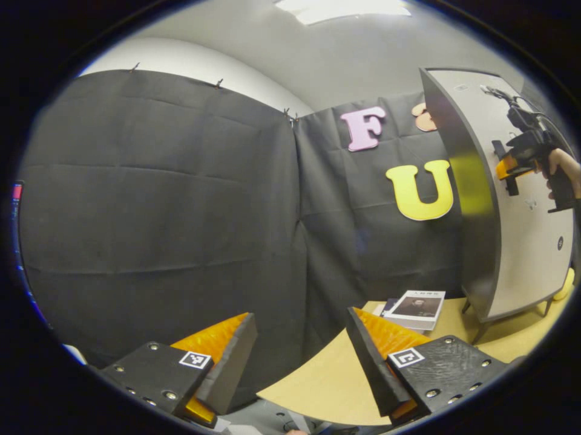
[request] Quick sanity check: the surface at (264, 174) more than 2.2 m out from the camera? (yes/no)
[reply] no
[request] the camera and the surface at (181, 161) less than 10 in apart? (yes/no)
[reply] no
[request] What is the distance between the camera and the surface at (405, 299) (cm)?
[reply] 58.8 cm
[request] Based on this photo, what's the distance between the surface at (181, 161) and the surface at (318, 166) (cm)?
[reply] 76.2 cm
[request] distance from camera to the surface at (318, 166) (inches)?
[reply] 43.5 in
